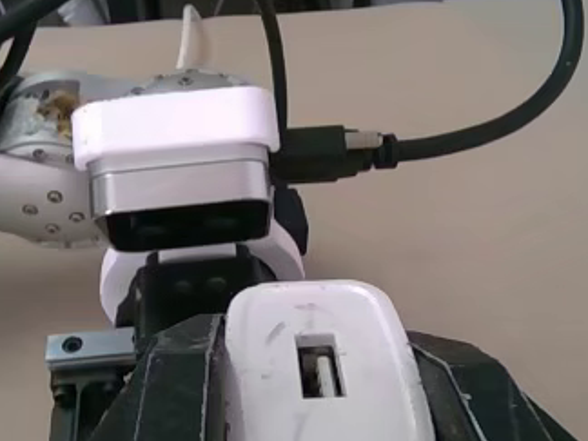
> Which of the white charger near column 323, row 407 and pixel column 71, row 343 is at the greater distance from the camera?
Pixel column 71, row 343.
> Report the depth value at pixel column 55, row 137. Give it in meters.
0.254m.
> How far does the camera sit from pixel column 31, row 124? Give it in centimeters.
25.4cm.
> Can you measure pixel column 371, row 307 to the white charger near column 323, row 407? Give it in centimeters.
1.9cm.
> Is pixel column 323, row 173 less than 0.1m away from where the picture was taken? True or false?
False.
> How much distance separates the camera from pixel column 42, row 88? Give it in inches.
10.3in.
